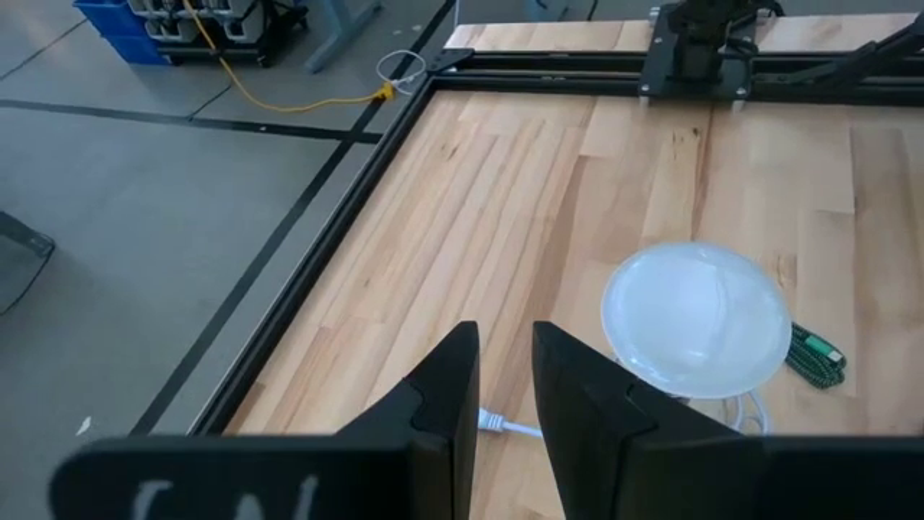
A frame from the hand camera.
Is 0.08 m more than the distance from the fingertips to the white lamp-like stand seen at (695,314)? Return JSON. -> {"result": false}
